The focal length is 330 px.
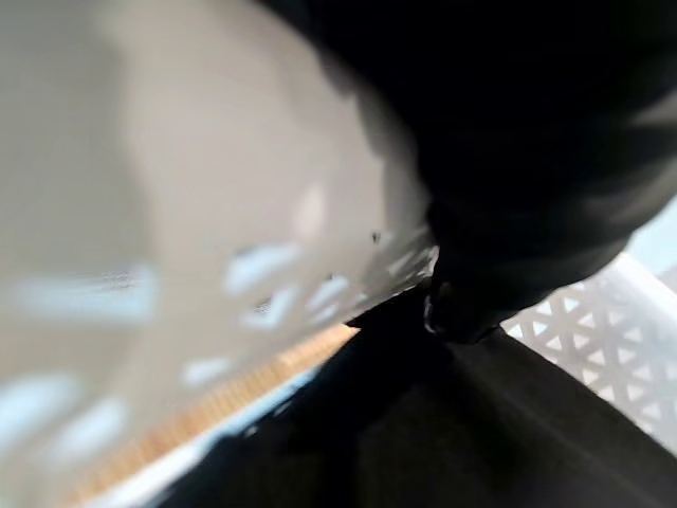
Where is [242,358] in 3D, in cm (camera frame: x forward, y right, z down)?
(8.0, -2.5, 2.1)

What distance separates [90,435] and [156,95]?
62 mm

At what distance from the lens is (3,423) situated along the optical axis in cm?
4.7

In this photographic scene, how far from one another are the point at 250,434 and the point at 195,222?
0.061m

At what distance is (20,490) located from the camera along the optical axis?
58mm

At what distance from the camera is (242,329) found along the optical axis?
7.1 centimetres

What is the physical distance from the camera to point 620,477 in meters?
0.074

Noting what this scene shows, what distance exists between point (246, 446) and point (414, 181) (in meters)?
0.074

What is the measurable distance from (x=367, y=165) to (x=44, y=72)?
53 mm

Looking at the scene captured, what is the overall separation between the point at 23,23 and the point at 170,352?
5.7 centimetres

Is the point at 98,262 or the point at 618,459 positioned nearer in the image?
the point at 98,262

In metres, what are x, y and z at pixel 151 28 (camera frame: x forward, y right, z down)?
(0.044, -0.025, -0.032)

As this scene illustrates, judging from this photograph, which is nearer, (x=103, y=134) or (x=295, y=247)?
(x=103, y=134)

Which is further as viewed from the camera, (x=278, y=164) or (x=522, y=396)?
(x=522, y=396)

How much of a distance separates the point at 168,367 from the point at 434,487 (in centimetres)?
6.0

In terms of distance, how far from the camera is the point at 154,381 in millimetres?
63

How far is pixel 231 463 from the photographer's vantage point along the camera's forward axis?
0.079 m

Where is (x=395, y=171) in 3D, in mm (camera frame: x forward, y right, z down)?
(65, 10, -20)

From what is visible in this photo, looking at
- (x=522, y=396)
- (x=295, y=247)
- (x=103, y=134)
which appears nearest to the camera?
(x=103, y=134)

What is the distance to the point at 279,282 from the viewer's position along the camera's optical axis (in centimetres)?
6.7

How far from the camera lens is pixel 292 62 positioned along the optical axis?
1.96 inches

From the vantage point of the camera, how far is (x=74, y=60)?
5.3cm

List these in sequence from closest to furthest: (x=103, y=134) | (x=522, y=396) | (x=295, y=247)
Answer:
(x=103, y=134) < (x=295, y=247) < (x=522, y=396)
